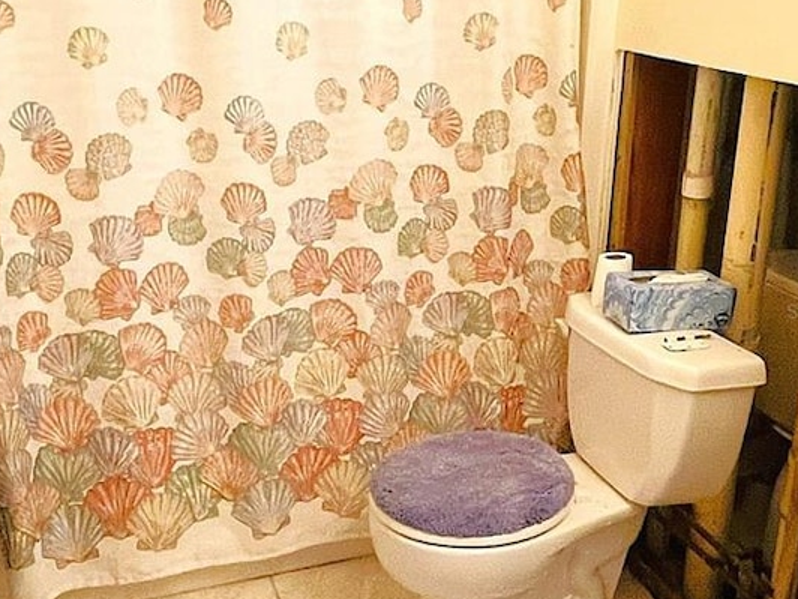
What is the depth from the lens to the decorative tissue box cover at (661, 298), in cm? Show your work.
Opposite edges: (602, 302), (734, 302)
Real size parallel to the image plane ≈ 25.6 cm
Size in pixels = 734 - 602 = 132 px
Focal length ≈ 1070 px
Distance from the camera = focal length * real size / size in pixels = 1070 * 25.6 / 132 = 207.5 cm
